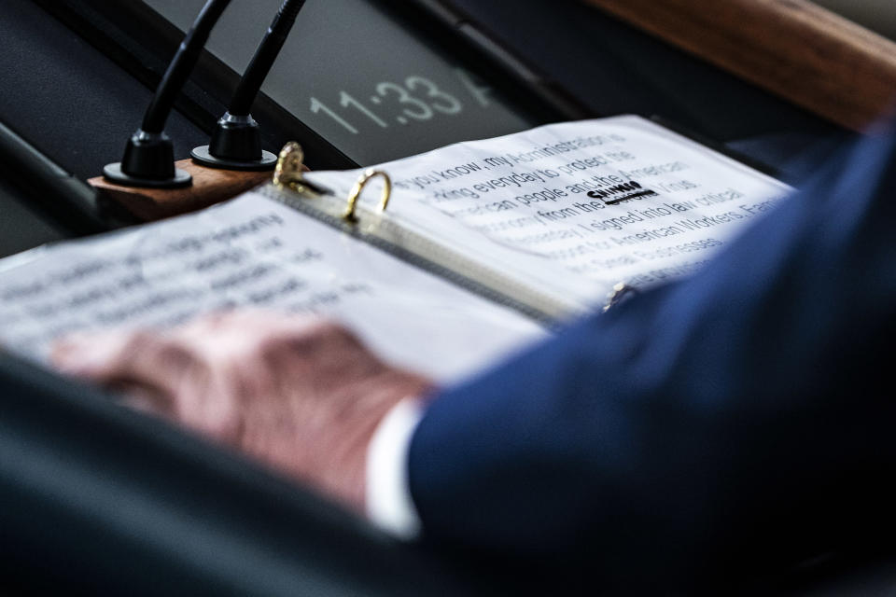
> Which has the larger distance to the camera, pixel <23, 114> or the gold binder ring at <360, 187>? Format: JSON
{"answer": "pixel <23, 114>"}
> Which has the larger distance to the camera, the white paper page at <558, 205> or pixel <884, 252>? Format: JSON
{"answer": "white paper page at <558, 205>"}
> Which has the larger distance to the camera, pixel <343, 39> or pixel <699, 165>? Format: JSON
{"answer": "pixel <343, 39>"}
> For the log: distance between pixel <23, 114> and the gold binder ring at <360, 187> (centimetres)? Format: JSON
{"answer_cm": 30.1}
